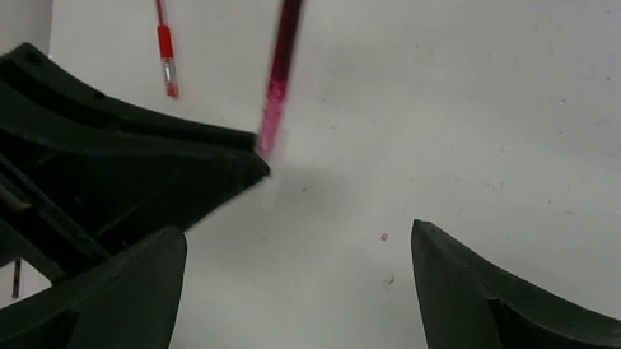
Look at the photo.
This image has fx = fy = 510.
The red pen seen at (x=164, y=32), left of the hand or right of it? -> left
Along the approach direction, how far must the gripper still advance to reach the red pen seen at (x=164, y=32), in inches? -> approx. 11.8 inches
